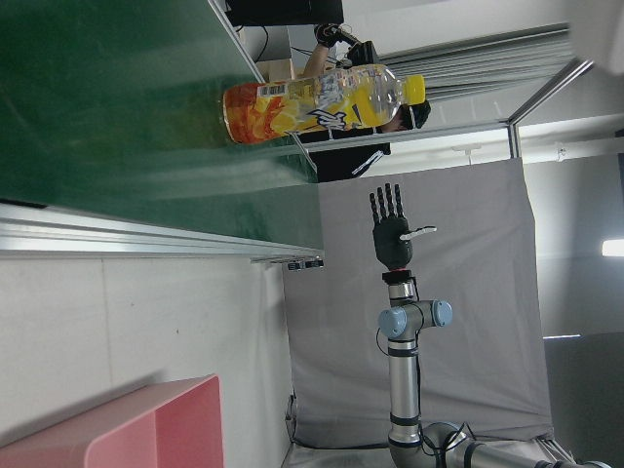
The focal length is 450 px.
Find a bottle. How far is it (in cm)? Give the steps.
Position in the image: (363, 97)
Opposite edges: (321, 75), (328, 127)
Apparent span = √((328 - 321)² + (127 - 75)²) = 52 px
Actual span ≈ 5.7 cm
Distance = focal length · actual span / apparent span = 450 · 5.7 / 52 = 49.3 cm
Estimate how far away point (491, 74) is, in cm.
279.8
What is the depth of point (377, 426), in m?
1.652
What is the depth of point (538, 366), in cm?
160.5
